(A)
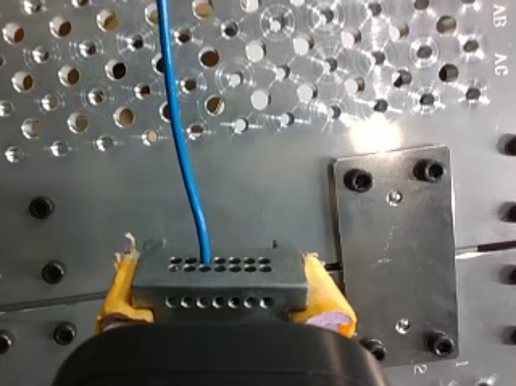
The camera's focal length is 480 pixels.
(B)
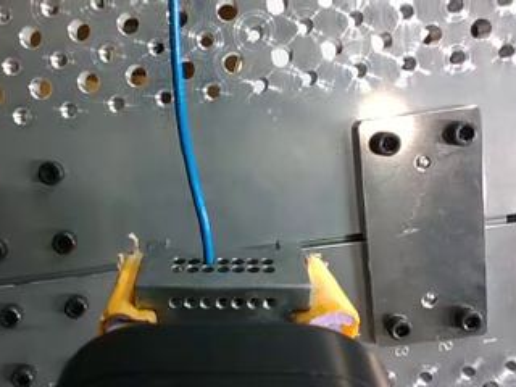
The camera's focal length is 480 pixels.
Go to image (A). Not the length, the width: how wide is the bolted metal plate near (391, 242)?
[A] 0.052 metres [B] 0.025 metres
[A]
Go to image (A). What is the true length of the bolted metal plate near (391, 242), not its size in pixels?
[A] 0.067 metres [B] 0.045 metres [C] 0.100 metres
[C]
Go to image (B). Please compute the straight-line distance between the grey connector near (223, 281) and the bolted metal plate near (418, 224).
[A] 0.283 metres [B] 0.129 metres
[B]
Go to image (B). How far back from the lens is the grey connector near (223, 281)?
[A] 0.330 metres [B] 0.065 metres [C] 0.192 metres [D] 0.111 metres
[D]
